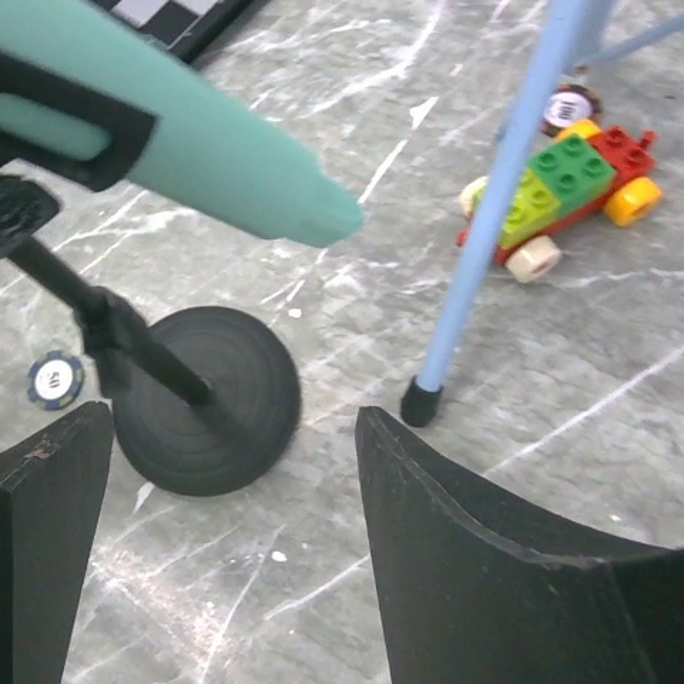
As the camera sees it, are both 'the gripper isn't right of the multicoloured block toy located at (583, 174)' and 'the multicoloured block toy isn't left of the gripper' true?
Yes.
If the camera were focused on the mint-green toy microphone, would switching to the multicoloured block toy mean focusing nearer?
No.
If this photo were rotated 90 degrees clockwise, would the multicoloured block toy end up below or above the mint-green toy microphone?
Below.
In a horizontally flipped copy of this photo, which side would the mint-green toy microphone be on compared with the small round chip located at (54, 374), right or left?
Left.
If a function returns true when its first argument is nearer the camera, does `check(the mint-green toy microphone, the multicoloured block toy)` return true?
Yes.
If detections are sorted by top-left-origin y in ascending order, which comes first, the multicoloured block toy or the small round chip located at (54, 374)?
The multicoloured block toy.
